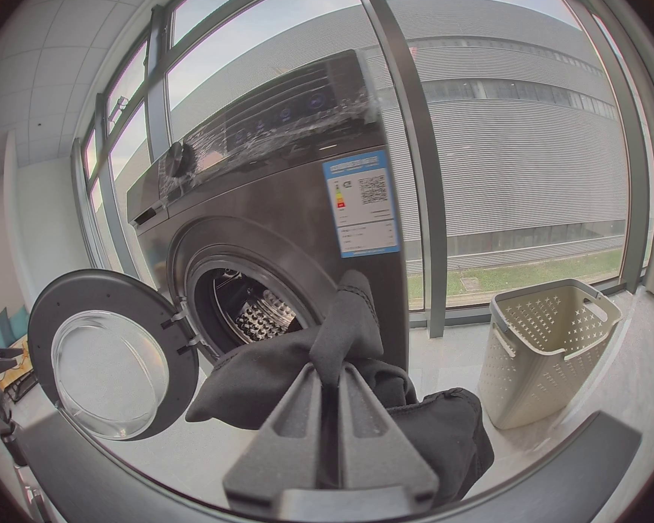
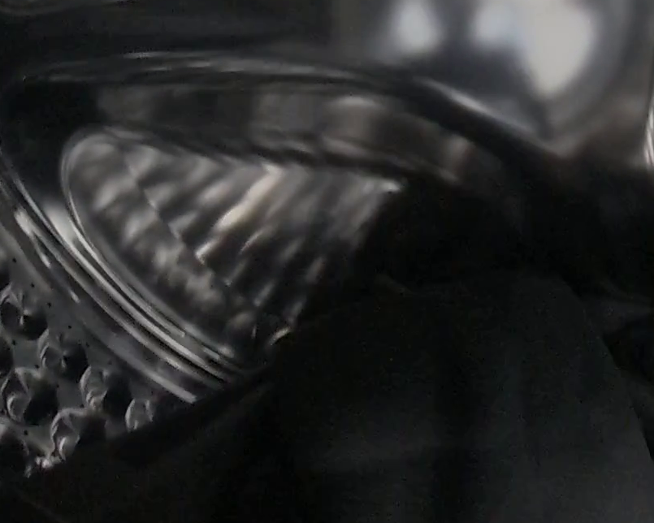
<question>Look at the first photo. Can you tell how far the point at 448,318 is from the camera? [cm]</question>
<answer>83.4 centimetres</answer>
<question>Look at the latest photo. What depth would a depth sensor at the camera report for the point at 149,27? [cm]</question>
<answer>15.0 centimetres</answer>
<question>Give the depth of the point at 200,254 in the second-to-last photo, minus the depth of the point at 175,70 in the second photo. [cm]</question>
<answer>16.1 centimetres</answer>
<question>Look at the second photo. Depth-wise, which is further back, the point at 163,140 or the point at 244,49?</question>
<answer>The point at 163,140</answer>
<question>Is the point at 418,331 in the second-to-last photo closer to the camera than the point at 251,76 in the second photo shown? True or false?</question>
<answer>False</answer>
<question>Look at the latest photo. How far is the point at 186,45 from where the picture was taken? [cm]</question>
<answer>14.9 centimetres</answer>
